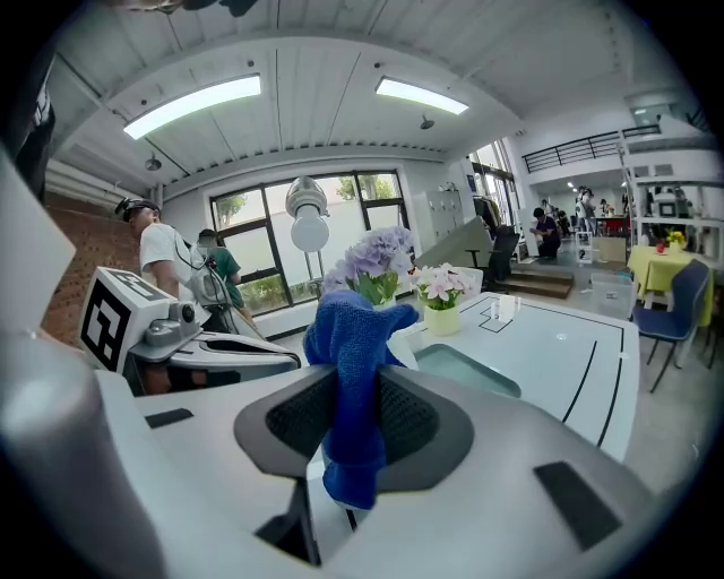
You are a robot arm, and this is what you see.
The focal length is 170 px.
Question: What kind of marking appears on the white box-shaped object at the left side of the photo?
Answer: It bears a black and white square marker pattern.

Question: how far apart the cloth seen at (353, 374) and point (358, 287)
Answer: 0.5 ft

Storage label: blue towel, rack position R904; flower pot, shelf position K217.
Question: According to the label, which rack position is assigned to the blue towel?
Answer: The blue towel is assigned to rack position R904.

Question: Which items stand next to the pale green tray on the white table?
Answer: Potted flowers stand next to the tray on the white table.

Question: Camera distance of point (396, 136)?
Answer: 7.6 ft

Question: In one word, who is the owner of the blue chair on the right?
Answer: Unknown

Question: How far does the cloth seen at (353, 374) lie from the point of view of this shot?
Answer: 0.3 ft

